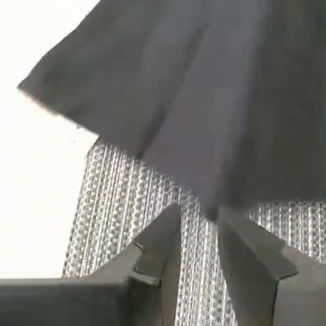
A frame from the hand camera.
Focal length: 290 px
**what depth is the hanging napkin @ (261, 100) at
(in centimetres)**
Its depth is about 22.7 centimetres.

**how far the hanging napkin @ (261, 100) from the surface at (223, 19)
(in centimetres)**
Approximately 8.4 centimetres.

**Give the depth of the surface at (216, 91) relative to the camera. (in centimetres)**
About 22.9 centimetres.

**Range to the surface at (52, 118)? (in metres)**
The surface at (52, 118) sits about 0.222 metres away.

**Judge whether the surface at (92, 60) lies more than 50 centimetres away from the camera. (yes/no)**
no

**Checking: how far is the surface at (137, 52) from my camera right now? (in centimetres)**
Somewhere near 24.2 centimetres.

